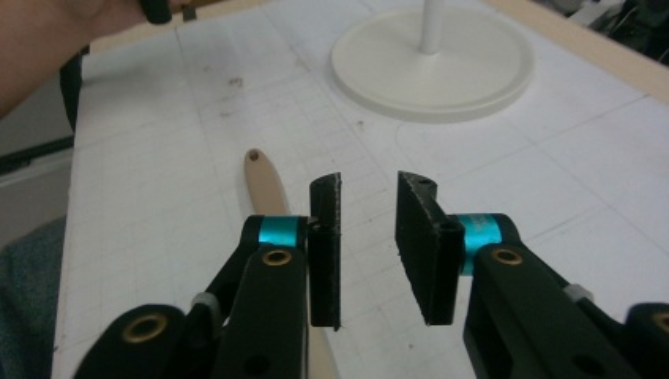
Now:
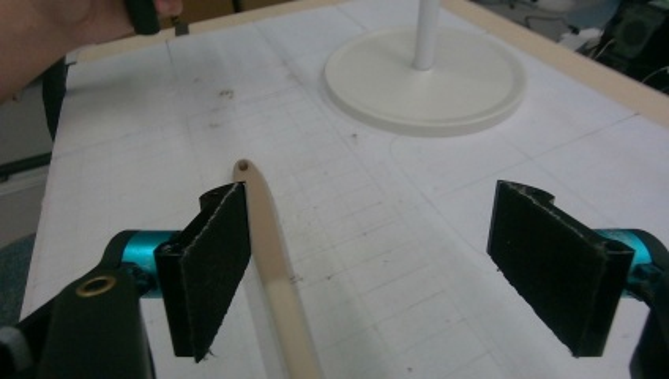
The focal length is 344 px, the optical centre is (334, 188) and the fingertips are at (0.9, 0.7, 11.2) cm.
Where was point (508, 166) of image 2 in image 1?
[512, 152]
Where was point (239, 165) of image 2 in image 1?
[249, 154]
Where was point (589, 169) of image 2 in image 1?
[592, 154]
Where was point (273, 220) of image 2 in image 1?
[283, 207]
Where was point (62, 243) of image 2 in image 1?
[90, 231]
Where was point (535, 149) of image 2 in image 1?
[540, 134]
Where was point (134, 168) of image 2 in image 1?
[152, 158]
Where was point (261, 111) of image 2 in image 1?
[269, 99]
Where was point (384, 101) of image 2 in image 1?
[390, 87]
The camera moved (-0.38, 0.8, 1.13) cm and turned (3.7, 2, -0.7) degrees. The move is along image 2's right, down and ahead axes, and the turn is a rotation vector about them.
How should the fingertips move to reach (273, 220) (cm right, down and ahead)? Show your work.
In image 1: (283, 207)
Lens distortion: small
With the camera's turn undone = (283, 207) rotated by (-3.7, -2, 0.7) degrees = (270, 229)
Shift in y = 229 − 220 = 9 px, too small to triangulate
Estimated depth ≈ 24.0 cm
Right of the camera = (x − centre x) × depth ÷ focal length = (273 − 334) × 24.0 ÷ 344 = -4.3 cm
Down from the camera = (y − centre y) × depth ÷ focal length = (220 − 188) × 24.0 ÷ 344 = 2.2 cm
From the fingertips = (right, down, depth) − fingertips = (-4.3, 2.2, 24.0) − (0.9, 0.7, 11.2) = (-5.2, 1.5, 12.8) cm
Would the fingertips close on that exact spot? no
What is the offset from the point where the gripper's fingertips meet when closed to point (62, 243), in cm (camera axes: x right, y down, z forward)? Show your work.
In image 1: (90, 231)
Lens distortion: small
With the camera's turn undone = (90, 231) rotated by (-3.7, -2, 0.7) degrees = (68, 252)
Shift in y = 252 − 243 = 9 px, too small to triangulate
Estimated depth ≈ 24.6 cm
Right of the camera ≈ -19.7 cm
Down from the camera ≈ 4.0 cm
From the fingertips = (right, down, depth) − fingertips = (-19.7, 4.0, 24.6) − (0.9, 0.7, 11.2) = (-20.6, 3.3, 13.4) cm
Would the fingertips close on that exact spot? no
